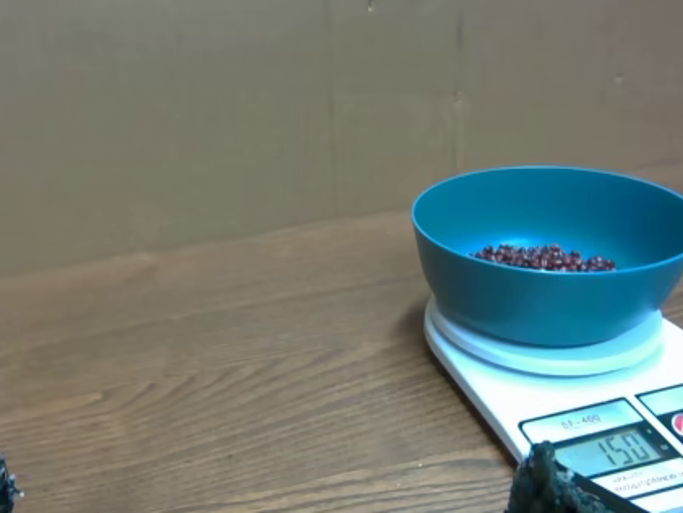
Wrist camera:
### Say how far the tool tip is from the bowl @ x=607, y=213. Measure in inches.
15.0 inches

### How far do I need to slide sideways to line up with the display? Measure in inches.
right 7.1 inches

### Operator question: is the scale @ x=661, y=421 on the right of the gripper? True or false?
true

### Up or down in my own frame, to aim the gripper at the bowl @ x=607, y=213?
down

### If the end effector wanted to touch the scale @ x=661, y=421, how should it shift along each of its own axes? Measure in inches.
right 8.4 inches, down 4.5 inches, forward 6.1 inches

